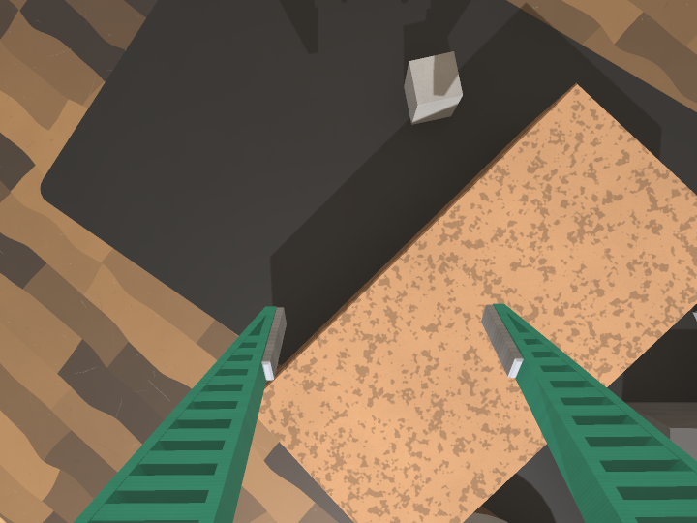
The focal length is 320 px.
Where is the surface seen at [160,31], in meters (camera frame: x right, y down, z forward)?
(-0.126, -0.154, 0.215)

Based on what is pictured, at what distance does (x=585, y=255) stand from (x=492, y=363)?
6.5 cm

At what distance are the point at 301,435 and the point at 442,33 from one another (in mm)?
247

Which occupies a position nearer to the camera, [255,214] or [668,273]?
[668,273]

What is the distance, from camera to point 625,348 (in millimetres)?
145

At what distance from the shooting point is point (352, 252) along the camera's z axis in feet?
0.672

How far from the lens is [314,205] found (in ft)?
0.678

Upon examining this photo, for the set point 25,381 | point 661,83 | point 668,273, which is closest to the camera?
point 668,273

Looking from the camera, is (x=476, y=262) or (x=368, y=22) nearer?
(x=476, y=262)

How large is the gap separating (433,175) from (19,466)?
334 millimetres

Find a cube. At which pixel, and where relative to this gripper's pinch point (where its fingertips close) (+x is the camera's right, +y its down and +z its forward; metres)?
[432,87], offset (0.035, -0.113, 0.077)

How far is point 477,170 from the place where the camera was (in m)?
0.201

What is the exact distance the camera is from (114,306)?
0.700ft

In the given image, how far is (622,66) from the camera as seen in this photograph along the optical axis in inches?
7.78

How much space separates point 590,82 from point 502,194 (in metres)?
0.121

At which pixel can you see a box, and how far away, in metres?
(423, 349), 0.150 metres

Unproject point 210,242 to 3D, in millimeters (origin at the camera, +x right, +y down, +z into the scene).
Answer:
(-90, -12, 210)

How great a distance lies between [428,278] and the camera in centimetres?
15.1

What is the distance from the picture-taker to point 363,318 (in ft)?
0.499
